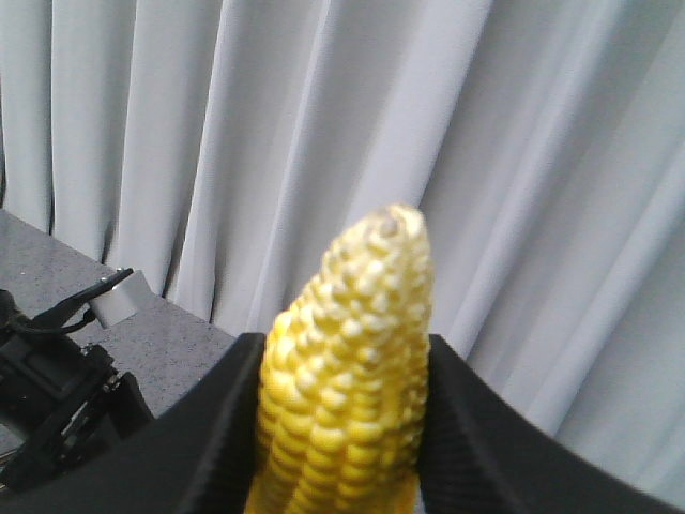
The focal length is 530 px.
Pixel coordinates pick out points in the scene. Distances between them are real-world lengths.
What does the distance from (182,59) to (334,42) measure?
218 millimetres

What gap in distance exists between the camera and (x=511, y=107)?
547 millimetres

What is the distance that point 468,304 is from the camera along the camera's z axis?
604mm

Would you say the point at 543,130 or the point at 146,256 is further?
the point at 146,256

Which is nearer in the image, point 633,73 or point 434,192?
point 633,73

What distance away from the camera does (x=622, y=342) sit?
0.577 metres

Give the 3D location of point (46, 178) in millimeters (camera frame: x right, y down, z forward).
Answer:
(-478, -102, 856)

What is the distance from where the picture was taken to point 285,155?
0.671 m

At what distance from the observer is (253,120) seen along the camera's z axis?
663mm

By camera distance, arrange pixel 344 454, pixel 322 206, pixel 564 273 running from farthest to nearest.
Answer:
1. pixel 322 206
2. pixel 564 273
3. pixel 344 454

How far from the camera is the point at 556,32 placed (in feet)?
1.652

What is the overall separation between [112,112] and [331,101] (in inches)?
14.12

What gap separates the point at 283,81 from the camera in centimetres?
62.9

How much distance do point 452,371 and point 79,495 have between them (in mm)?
62

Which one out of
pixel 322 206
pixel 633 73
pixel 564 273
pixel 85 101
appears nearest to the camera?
pixel 633 73

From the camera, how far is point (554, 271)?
607 mm

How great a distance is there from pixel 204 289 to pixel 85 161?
26.7 centimetres

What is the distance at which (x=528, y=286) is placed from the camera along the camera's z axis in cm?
62.3

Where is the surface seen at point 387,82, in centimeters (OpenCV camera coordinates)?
(4.6, -16.9, 56.7)

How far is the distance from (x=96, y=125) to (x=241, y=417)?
2.593 feet

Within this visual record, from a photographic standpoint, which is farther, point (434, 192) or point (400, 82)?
point (434, 192)

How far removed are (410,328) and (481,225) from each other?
535mm

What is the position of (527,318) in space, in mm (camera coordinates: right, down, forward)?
(218, 92, 640)
